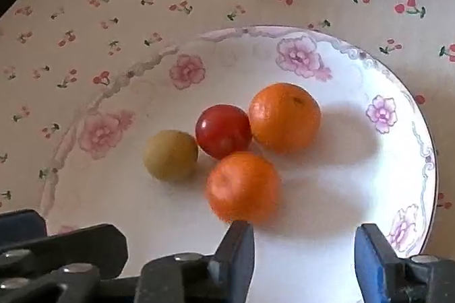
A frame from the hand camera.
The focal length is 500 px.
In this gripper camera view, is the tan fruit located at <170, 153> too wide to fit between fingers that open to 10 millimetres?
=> yes
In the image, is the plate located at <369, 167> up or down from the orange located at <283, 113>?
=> down
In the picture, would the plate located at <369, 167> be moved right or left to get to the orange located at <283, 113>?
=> left
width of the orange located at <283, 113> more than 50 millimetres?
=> no
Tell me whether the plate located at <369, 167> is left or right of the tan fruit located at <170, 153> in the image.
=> right
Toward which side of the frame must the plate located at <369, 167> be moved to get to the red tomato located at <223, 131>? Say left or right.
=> left
